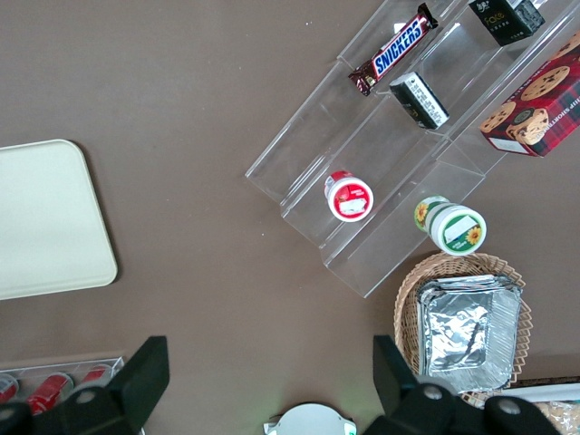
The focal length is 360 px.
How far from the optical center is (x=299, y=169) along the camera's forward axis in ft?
1.91

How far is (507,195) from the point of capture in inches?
24.05

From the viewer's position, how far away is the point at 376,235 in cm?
57.4

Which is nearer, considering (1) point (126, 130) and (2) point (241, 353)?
(1) point (126, 130)

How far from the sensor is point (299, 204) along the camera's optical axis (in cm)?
58.9

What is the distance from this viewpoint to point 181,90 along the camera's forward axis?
0.54 meters

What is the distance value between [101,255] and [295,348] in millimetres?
385

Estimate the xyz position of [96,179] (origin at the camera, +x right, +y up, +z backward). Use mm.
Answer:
(-319, 56, -579)

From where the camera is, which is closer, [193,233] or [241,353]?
[193,233]

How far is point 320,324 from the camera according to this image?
0.67 metres

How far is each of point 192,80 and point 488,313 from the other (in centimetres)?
59.7

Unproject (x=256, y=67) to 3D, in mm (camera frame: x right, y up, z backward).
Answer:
(-58, 220, -537)

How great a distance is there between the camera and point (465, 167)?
515mm

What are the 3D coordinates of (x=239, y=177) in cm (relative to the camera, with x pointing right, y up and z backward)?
(-9.1, 6.1, -58.6)

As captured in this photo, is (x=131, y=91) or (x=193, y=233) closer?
(x=131, y=91)

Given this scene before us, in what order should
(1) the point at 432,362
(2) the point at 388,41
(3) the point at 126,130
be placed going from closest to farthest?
(2) the point at 388,41, (3) the point at 126,130, (1) the point at 432,362

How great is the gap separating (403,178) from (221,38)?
1.151 feet

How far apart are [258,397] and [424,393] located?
69.5 cm

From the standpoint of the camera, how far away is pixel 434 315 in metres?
0.59

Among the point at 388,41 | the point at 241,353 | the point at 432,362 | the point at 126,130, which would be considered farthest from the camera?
the point at 241,353

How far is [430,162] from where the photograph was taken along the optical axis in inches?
21.54

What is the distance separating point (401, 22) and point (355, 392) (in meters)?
0.67

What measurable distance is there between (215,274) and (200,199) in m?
0.14
